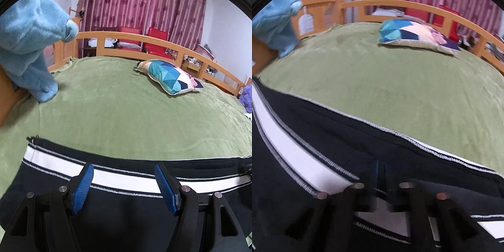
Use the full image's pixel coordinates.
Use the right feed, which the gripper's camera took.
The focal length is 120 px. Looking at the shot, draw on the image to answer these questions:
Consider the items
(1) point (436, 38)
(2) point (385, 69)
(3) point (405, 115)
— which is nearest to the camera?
(3) point (405, 115)

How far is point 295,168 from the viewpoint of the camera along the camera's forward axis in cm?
11.2

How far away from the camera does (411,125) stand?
0.169 m

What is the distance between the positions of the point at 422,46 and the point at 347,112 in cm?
40.7

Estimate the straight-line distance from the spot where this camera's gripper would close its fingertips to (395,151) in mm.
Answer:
21

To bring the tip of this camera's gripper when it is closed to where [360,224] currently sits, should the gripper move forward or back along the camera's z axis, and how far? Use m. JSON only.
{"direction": "back", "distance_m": 0.043}

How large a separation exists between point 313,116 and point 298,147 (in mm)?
49

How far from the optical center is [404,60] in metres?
0.297

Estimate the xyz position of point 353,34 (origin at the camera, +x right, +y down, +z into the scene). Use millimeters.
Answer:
(-136, -499, 500)

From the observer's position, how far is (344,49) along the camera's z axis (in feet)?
1.144

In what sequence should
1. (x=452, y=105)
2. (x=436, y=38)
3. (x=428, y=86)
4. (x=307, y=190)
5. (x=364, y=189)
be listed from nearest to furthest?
(x=364, y=189)
(x=307, y=190)
(x=452, y=105)
(x=428, y=86)
(x=436, y=38)

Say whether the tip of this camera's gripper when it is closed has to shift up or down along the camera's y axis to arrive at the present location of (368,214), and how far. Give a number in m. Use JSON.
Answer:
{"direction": "down", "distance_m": 0.042}

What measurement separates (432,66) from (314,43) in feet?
2.001

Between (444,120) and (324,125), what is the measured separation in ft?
0.605

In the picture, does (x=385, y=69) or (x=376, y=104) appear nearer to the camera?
(x=376, y=104)

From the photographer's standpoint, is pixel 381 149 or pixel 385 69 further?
pixel 385 69

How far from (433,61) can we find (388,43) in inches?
6.54

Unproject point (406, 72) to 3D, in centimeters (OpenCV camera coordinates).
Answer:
(6.6, -12.7, 25.7)

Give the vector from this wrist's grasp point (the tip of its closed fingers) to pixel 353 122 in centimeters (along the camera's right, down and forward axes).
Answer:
(-3.5, -4.8, 2.2)

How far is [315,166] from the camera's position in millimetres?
116

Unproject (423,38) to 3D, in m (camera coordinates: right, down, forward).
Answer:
(0.165, -0.331, 0.336)

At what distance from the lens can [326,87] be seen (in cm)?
21.4

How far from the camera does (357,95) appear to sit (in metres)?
0.200

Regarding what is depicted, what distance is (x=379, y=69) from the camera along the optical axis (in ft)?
0.839

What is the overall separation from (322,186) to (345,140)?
6.1 centimetres

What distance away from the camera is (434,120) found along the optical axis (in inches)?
6.97

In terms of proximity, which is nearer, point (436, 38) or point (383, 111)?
point (383, 111)
